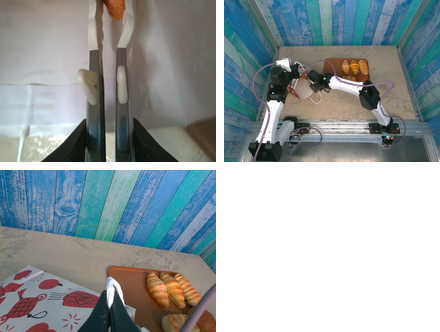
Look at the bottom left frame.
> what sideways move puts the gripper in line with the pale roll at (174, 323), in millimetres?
From here, 189 mm right.
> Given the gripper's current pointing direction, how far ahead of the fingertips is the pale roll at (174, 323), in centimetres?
17.4 cm ahead.
